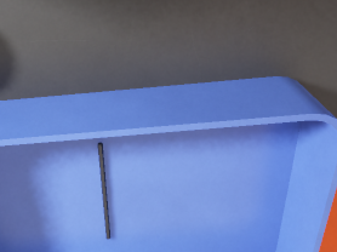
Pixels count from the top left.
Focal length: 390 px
Distance of the bin at <152, 195> from the lens? [mm] Return JSON.
Answer:
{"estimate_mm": 281}
the point at <172, 240> vs the point at <23, 173>, which is further away
Return JSON.
Answer:
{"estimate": "point at <172, 240>"}
Please report the distance between the lens and the point at <74, 96>. [mm] Return JSON.
Answer:
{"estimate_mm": 241}
Relative to the point at <11, 18>, how far back does the point at <327, 77> sit? [mm] Return JSON.
Answer:
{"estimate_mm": 38}
